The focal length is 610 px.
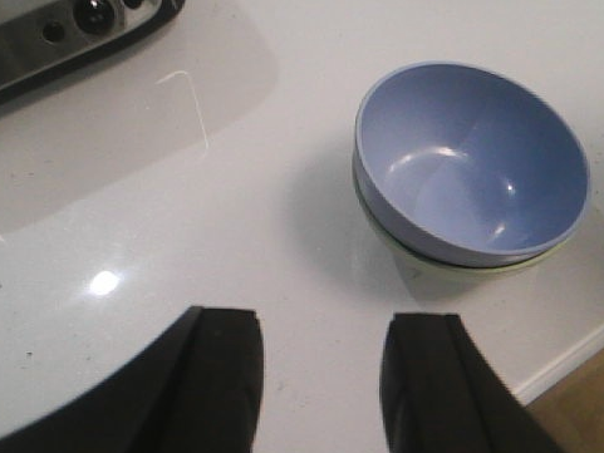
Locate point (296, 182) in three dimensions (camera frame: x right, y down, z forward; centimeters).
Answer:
(-0.3, -3.0, 41.8)

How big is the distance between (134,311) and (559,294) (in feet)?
0.846

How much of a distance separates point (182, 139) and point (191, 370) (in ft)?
1.189

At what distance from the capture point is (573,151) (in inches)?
13.75

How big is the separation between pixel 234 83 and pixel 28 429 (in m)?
0.410

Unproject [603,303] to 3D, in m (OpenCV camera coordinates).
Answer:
(0.180, 0.046, 0.365)

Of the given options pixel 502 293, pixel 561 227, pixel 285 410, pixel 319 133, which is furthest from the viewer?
pixel 319 133

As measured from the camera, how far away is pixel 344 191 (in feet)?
1.355

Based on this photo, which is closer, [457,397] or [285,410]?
[457,397]

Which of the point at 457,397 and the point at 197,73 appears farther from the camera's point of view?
the point at 197,73

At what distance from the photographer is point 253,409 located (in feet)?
0.316

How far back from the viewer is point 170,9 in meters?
0.469

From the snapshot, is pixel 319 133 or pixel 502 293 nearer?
pixel 502 293

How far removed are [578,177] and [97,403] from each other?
32.0cm

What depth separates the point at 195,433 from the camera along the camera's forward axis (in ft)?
0.273

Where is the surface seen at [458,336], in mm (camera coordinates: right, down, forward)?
(27, 19, 105)

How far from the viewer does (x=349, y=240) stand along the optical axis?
15.57 inches

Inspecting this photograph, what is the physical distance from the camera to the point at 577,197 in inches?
13.14

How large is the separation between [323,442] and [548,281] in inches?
6.53

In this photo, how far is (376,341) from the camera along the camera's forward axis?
1.190 feet

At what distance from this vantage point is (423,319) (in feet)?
0.362

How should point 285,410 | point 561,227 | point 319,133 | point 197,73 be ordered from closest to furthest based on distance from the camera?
point 561,227 → point 285,410 → point 319,133 → point 197,73

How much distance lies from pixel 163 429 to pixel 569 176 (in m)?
0.320
